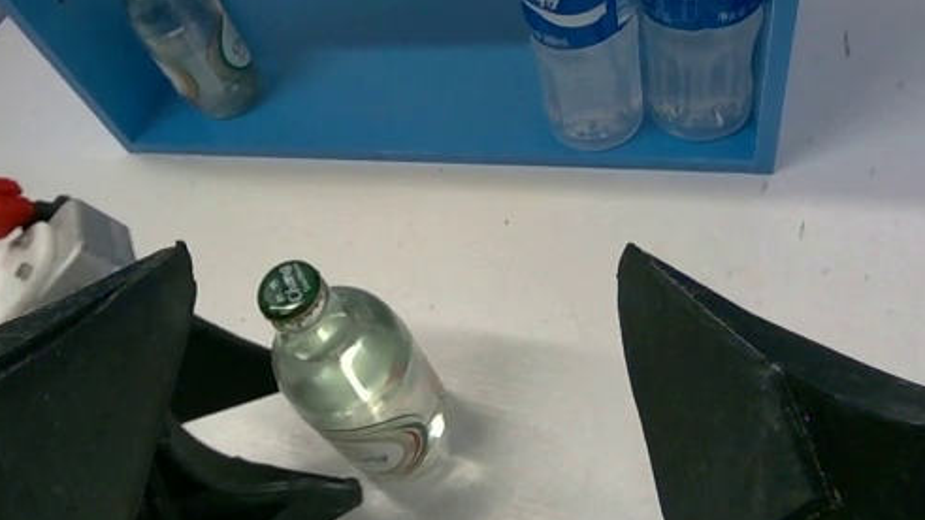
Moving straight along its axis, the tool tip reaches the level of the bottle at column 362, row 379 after 5 cm.
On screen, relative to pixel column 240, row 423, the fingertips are higher.
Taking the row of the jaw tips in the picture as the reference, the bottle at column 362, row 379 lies below it.
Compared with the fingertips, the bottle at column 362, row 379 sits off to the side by 2 cm to the left.
